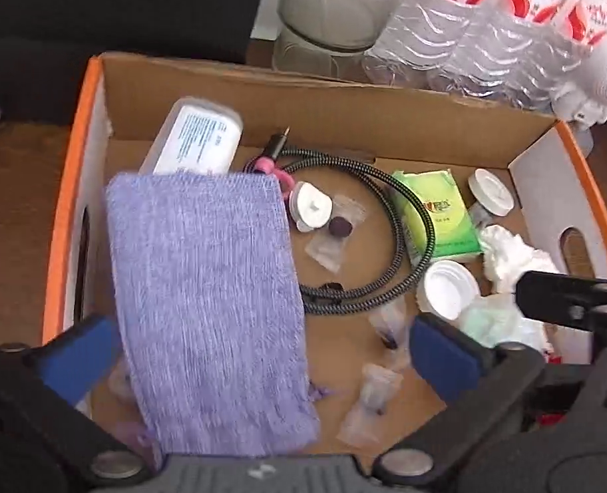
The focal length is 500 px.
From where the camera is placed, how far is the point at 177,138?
23.8 cm

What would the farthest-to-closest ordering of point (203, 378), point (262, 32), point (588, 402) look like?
point (262, 32), point (203, 378), point (588, 402)

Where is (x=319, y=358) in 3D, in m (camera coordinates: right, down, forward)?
(0.009, 0.063, 0.277)

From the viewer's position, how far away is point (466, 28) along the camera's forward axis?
33.4 centimetres

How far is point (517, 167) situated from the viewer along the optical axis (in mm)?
379

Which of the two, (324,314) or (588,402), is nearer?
(588,402)

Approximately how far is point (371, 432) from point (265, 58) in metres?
0.28

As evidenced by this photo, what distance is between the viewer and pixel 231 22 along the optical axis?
9.66 inches

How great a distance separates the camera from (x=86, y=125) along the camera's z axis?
0.22 m

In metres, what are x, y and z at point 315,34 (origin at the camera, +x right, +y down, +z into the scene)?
(0.009, -0.141, 0.311)

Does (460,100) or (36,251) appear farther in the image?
(460,100)

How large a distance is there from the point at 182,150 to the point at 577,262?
279mm

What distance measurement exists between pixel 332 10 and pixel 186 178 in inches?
6.19

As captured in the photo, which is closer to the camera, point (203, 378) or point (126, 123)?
point (203, 378)

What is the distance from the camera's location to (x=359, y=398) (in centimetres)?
26.7

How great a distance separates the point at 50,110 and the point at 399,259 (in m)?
0.25

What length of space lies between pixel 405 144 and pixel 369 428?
7.70 inches

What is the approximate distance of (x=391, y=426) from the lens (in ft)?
0.89

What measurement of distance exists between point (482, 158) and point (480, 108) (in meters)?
0.06

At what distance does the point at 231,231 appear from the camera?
229 millimetres

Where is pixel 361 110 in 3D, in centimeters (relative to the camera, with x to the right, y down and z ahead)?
(3.8, -8.6, 30.7)

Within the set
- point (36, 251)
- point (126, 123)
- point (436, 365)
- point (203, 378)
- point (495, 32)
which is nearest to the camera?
point (436, 365)

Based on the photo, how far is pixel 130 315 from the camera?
0.20 meters
